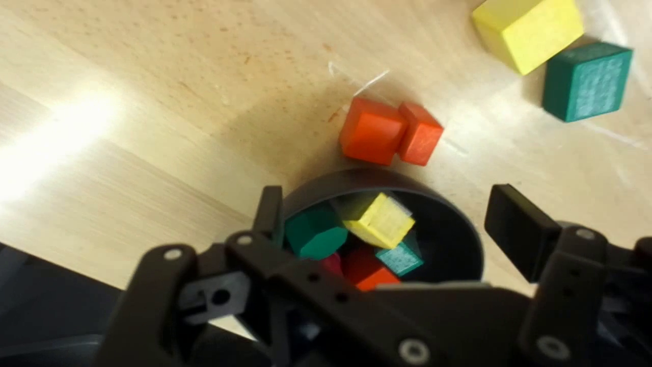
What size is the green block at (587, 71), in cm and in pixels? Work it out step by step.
Actual size ~ 5.1 cm
Endpoints: (582, 119), (591, 43)
Size in pixels = sqrt((591 - 582)**2 + (119 - 43)**2) = 77 px
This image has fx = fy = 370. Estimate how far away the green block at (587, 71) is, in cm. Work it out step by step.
Distance = focal length * actual size / size in pixels = 370 * 5.1 / 77 = 24.5 cm
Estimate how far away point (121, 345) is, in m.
0.075
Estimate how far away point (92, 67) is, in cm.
22.7
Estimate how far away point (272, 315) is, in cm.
9.6
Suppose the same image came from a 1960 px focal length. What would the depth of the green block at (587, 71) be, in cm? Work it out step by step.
Distance = focal length * actual size / size in pixels = 1960 * 5.1 / 77 = 129.8 cm
